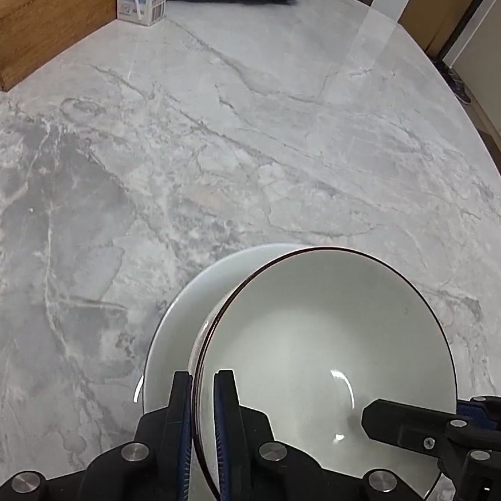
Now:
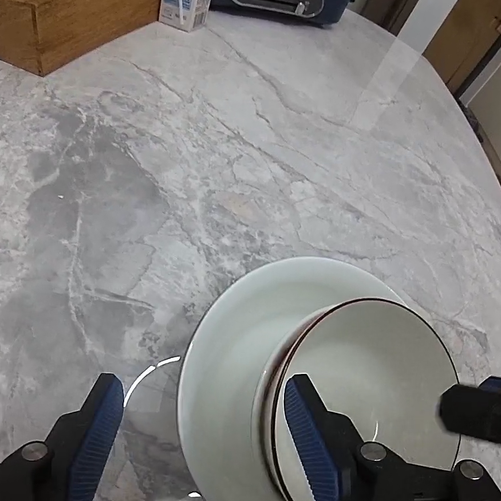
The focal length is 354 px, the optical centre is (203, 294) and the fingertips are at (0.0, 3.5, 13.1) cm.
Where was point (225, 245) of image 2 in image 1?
[193, 238]
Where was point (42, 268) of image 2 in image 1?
[19, 282]
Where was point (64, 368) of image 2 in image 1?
[48, 375]
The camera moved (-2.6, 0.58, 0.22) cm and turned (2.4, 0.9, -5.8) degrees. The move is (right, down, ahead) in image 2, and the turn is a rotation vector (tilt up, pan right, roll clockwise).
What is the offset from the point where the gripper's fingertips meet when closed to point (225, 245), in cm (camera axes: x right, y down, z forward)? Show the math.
In image 1: (193, 238)
Lens distortion: small
Without the rotation = (193, 238) rotated by (-2.4, -0.9, 5.8) degrees = (192, 252)
Parallax in x = 192 − 225 = -33 px
Pixels from centre = 192 − 203 = -11 px
Depth = (focal length × move right − pixels from centre × move ahead) ÷ parallax = (354 × (-2.6) − (-11) × 0.22) ÷ (-33) = (-920.4 − (-2.42)) ÷ (-33) = -917.98 ÷ (-33) = 27.8 cm
Right of the camera = (x − centre x) × depth ÷ focal length = (225 − 203) × 27.8 ÷ 354 = 1.7 cm
Down from the camera = (y − centre y) × depth ÷ focal length = (245 − 294) × 27.8 ÷ 354 = -3.8 cm
From the fingertips = (right, down, depth) − fingertips = (1.7, -3.8, 27.8) − (0.0, 3.5, 13.1) = (1.7, -7.3, 14.7) cm
If I closed now, would that point be between the fingertips? no
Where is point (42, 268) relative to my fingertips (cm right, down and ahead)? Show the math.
In image 1: (19, 282)
Lens distortion: too large to triangulate
Depth ≈ 25.0 cm
Right of the camera ≈ -12.4 cm
Down from the camera ≈ -1.9 cm
From the fingertips = (right, down, depth) − fingertips = (-12.4, -1.9, 25.0) − (0.0, 3.5, 13.1) = (-12.4, -5.4, 11.9) cm
If I closed now, would that point be between the fingertips? no
